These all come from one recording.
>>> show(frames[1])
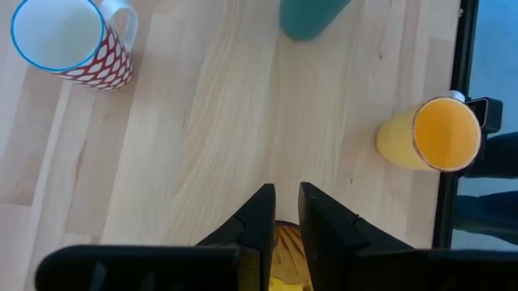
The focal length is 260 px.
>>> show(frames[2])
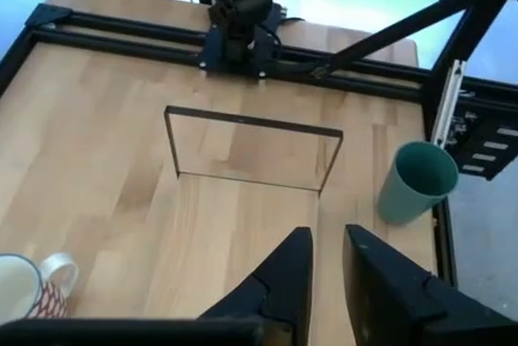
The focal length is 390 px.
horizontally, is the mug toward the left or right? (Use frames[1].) Right.
